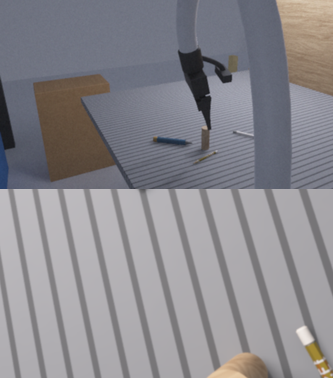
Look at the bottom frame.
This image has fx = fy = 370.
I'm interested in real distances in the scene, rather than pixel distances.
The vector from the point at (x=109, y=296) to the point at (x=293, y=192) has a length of 13.9 centimeters.
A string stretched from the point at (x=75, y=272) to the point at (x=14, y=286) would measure 5.1 centimeters.
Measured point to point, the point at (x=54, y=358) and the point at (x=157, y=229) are 11.5 centimeters apart.
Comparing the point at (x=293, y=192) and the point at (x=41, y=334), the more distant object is the point at (x=41, y=334).
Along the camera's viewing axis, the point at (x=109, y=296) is 25.8 centimeters out.
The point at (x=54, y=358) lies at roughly 26.8 centimeters from the camera.
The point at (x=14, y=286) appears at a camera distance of 28.4 centimeters.
